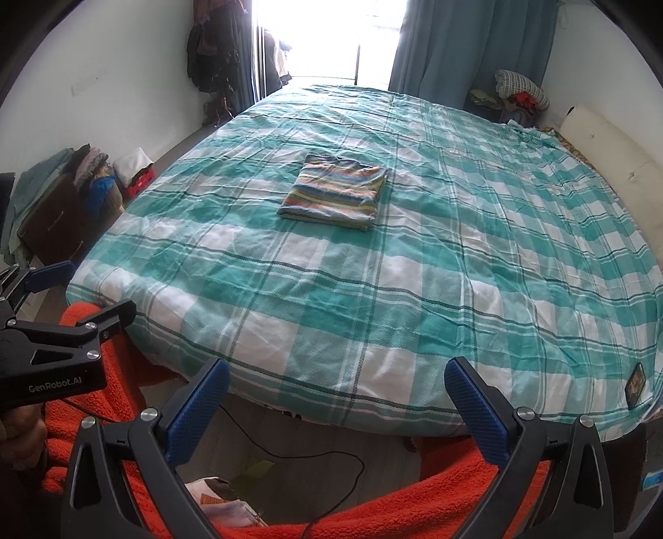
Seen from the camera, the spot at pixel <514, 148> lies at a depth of 971mm.
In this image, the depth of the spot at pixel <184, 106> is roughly 1675mm.
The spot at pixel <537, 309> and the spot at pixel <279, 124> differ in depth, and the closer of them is the spot at pixel <537, 309>.
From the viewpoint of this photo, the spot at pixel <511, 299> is 417mm away.
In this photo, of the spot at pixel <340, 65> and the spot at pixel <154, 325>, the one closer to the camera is the spot at pixel <154, 325>.
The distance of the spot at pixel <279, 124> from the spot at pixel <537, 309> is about 995mm.
